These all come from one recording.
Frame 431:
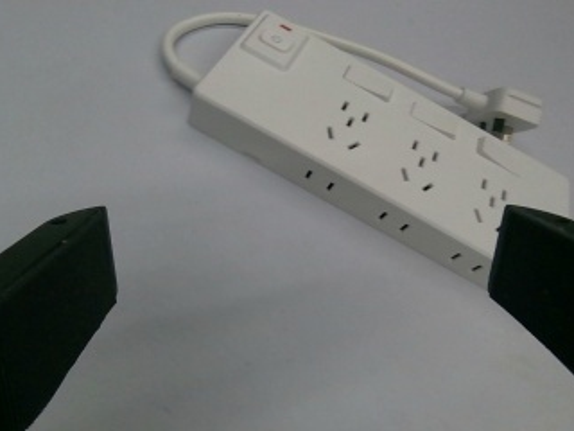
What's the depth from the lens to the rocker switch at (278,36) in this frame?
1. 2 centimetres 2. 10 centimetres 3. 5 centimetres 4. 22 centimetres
4.
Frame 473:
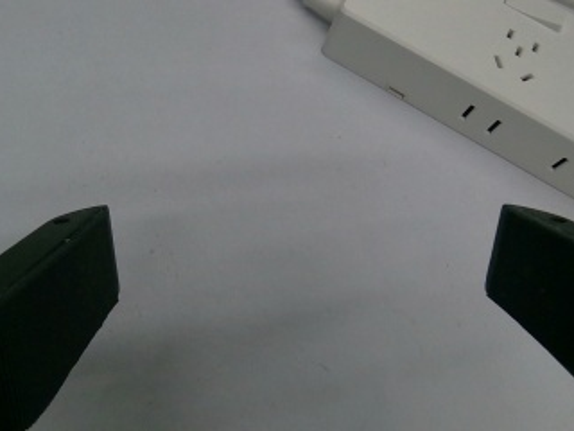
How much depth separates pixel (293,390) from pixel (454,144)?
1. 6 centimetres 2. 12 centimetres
1.
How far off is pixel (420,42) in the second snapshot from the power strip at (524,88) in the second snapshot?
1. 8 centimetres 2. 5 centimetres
2.
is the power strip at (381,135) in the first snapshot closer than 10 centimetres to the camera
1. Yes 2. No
2.
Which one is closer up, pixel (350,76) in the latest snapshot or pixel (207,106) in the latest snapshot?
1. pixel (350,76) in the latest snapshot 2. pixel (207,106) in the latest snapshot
2.
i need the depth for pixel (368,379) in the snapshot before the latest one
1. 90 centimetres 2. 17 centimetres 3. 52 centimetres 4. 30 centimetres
2.
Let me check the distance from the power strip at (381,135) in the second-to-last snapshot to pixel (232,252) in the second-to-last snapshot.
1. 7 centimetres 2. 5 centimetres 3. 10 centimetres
3.
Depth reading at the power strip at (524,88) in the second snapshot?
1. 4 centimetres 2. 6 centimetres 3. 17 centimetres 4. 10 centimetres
3.
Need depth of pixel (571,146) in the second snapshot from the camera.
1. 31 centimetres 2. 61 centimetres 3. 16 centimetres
3.
